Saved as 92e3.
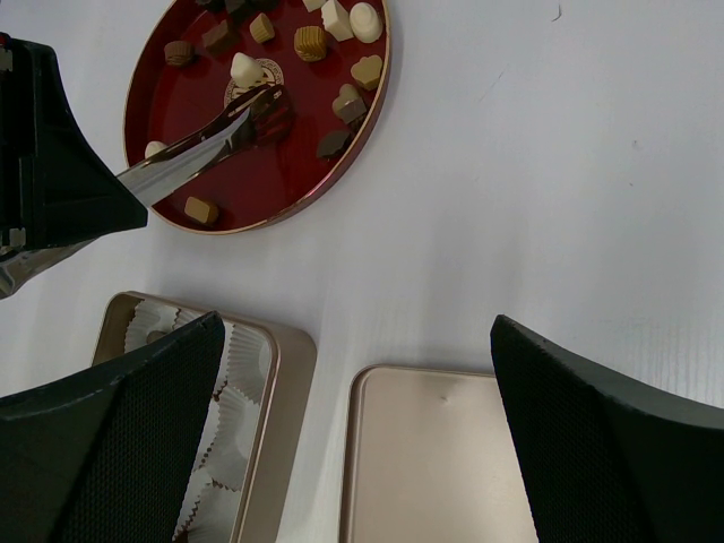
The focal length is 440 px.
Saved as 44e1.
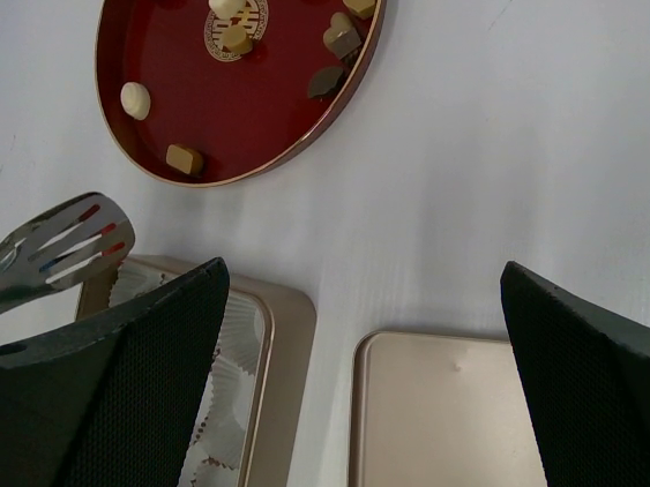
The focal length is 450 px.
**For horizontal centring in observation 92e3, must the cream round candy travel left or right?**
right

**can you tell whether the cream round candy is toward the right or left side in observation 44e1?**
left

